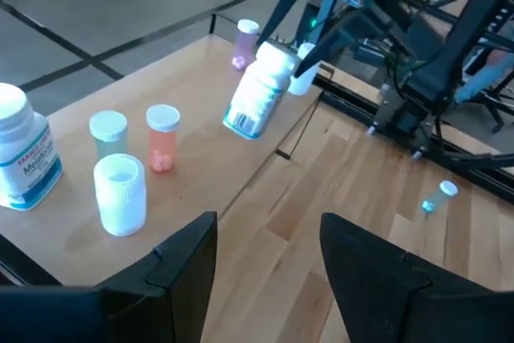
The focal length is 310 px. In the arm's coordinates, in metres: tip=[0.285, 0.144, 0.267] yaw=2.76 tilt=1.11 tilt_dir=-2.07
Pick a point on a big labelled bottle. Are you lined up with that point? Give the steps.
Big labelled bottle: at (2, 143)
Going straight down, the gripper lands: below the picture
Gap right in the picture ≈ -0.150 m
Gap up in the picture ≈ 0.082 m
Picture right, in the arm's axes = (cos(yaw), sin(yaw)) = (cos(2.76), sin(2.76)) = (-0.928, 0.372)
Picture up, in the arm's axes = (-sin(yaw), cos(yaw)) = (-0.372, -0.928)
Move = gap right · picture right + gap up · picture up = -0.150 · (-0.928, 0.372) + 0.082 · (-0.372, -0.928) = (0.109, -0.132) m
Target = tip + move = (0.285, 0.144) + (0.109, -0.132) = (0.394, 0.012) m
Distance to move = √(0.109² + (-0.132)²) = 0.171 m
Lined up (within 0.02 m)? 0.171 ≥ 0.02, so no
